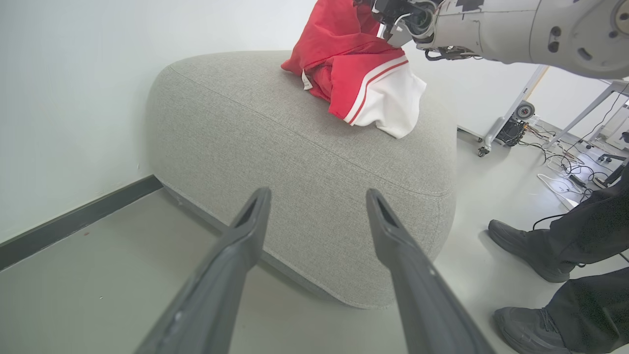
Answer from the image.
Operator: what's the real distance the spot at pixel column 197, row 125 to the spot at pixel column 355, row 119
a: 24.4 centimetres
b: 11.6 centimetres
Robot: a: 24.4 centimetres
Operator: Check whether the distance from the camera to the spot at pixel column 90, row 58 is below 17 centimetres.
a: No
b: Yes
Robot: a: No
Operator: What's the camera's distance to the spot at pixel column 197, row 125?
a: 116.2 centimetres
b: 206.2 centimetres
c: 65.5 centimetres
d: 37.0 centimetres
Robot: d: 37.0 centimetres
